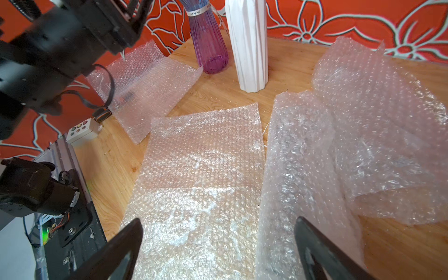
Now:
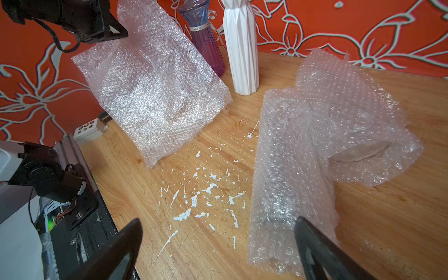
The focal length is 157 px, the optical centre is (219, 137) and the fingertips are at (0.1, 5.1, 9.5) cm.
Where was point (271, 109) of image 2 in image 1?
[283, 122]
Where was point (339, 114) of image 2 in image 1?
[376, 137]
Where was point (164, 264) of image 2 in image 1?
out of view
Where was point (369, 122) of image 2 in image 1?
[421, 153]
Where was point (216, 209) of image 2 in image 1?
[216, 234]
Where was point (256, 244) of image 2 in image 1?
out of view
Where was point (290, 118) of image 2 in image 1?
[308, 138]
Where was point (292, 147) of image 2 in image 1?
[312, 181]
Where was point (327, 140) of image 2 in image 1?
[356, 168]
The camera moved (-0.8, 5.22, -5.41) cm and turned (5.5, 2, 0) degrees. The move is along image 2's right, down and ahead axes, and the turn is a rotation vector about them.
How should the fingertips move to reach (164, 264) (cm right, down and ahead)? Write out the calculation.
Match in image 1: out of view, so can't triangulate
Depth ~ 27.6 cm
Right of the camera ~ -9.7 cm
Down from the camera ~ 20.9 cm
Offset = (right, down, depth) - fingertips = (-9.7, 20.9, 27.6) - (0.1, 5.1, 9.5) = (-9.8, 15.8, 18.1) cm
Between the fingers? no
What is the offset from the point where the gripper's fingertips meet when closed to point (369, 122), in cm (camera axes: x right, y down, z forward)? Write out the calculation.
Match in image 1: (421, 153)
Lens distortion: small
Without the rotation = (421, 153) rotated by (-5.5, -2, 0) degrees = (410, 167)
Parallax in y = 167 - 122 = 45 px
Pixels from centre = 167 - 137 = 30 px
Depth = (focal length * move down - pixels from centre * move ahead) / parallax = (157 * 5.22 - 30 * (-5.41)) / 45 = (819.54 - (-162.3)) / 45 = 981.84 / 45 = 21.8 cm
Right of the camera ~ 20.8 cm
Down from the camera ~ -1.9 cm
Offset = (right, down, depth) - fingertips = (20.8, -1.9, 21.8) - (0.1, 5.1, 9.5) = (20.7, -7.0, 12.3) cm
Between the fingers? no
